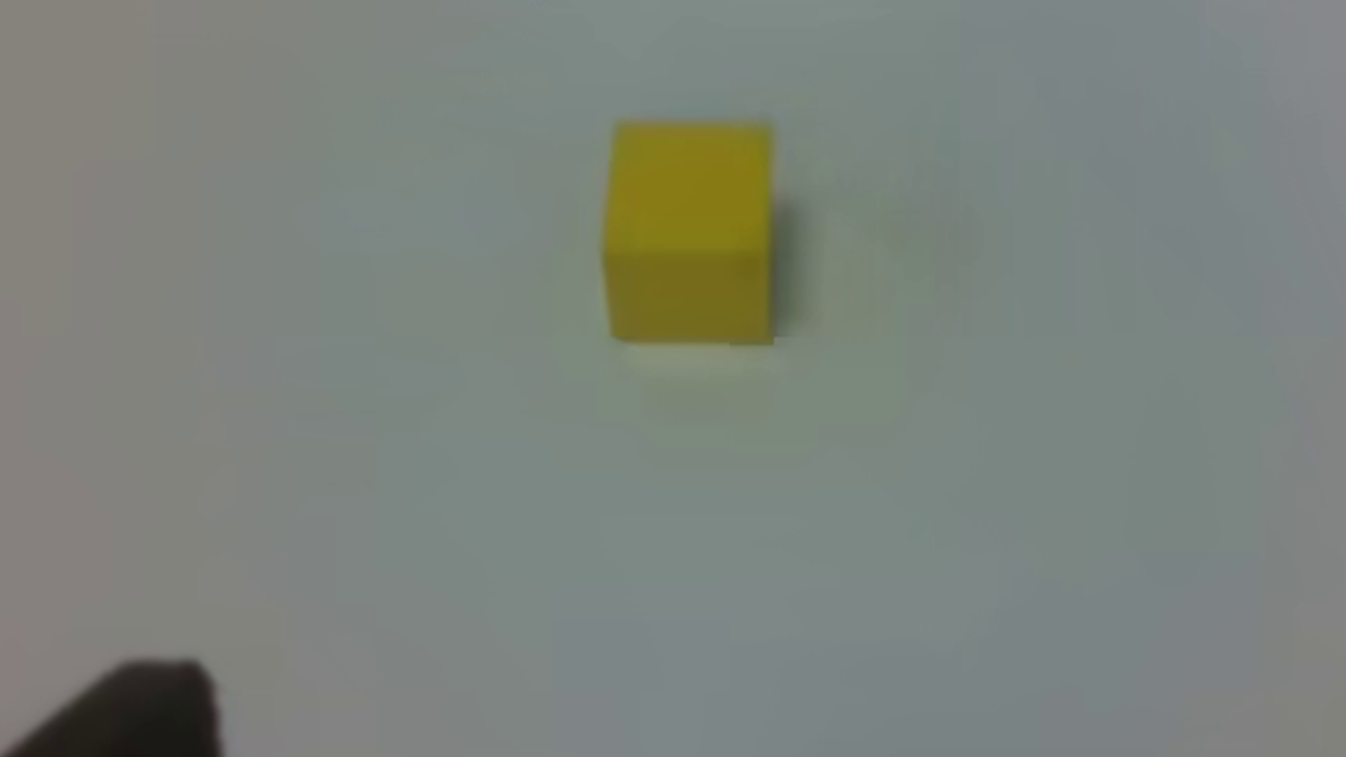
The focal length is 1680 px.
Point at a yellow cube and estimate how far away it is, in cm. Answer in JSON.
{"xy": [689, 194], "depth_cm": 39.4}
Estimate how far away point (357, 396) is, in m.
0.404
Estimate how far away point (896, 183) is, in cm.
44.5
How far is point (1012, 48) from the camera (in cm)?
47.6
